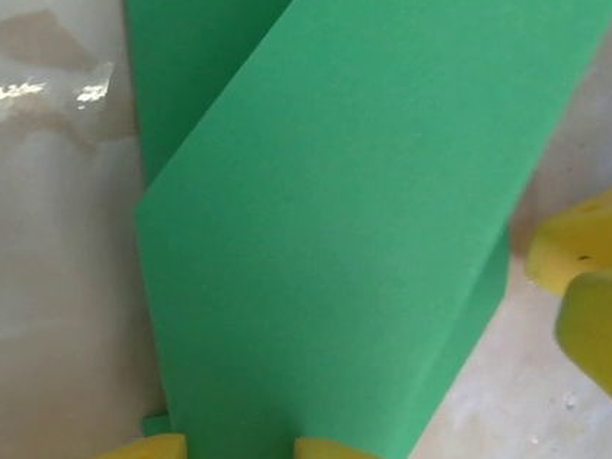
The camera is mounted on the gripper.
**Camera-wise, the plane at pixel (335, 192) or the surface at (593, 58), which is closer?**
the plane at pixel (335, 192)

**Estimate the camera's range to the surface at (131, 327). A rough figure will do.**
approx. 9 centimetres

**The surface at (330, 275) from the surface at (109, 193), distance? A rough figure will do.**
approx. 4 centimetres

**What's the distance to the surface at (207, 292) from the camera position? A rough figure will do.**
approx. 9 centimetres

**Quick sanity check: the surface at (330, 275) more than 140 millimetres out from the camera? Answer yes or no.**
no

